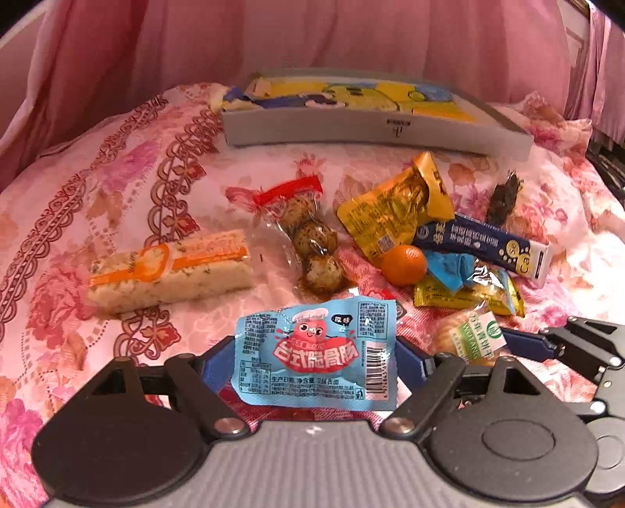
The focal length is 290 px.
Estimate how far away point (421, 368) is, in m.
0.10
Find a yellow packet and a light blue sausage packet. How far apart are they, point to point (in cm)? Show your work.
Yellow packet: pixel (395, 211), depth: about 23.6 cm
Light blue sausage packet: pixel (312, 375), depth: about 13.0 cm
Offset in the image plane: about 12.1 cm
Depth offset = 23.6 - 13.0 = 10.6 cm
Distance = sqrt(offset in the image plane^2 + depth offset^2) = sqrt(12.1^2 + 10.6^2) = 16.1 cm
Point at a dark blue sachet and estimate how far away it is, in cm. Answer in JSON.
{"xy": [488, 242], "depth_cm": 23.5}
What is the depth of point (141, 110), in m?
0.37
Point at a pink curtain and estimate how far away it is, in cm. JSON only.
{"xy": [312, 39], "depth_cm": 44.4}
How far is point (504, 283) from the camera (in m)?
0.22
